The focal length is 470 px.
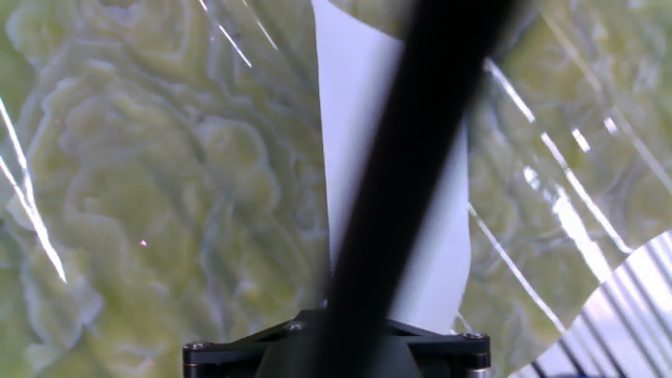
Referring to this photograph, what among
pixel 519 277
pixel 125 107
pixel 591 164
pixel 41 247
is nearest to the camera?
pixel 41 247

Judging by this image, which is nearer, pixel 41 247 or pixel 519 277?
pixel 41 247

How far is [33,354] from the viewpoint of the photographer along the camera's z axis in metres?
0.361

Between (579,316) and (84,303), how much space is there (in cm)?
47.6

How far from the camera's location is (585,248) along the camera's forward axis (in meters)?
0.516

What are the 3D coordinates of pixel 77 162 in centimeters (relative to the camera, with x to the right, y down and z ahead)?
(-21.0, -2.7, 38.1)

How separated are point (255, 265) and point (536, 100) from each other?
0.346 meters

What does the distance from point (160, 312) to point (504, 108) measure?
1.283 ft

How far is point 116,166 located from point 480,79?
1.190 ft

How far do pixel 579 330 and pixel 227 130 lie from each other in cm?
41.4

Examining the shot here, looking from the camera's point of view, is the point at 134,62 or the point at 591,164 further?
the point at 591,164

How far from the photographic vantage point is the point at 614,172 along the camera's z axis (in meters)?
0.535

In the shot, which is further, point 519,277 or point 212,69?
point 519,277

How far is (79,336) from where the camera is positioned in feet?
1.220

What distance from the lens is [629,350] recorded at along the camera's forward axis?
1.703ft

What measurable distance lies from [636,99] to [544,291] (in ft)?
0.854

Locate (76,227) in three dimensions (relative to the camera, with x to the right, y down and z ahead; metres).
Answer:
(-0.209, 0.025, 0.378)

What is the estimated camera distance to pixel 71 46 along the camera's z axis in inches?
15.22

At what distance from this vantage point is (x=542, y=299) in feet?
1.614

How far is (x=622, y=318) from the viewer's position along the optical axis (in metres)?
0.521

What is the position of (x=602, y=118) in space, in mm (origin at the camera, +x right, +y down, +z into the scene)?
(296, -88, 538)

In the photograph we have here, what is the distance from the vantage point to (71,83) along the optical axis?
15.13 inches

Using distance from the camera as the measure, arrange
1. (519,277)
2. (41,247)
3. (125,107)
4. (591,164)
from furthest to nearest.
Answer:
(591,164) > (519,277) > (125,107) > (41,247)
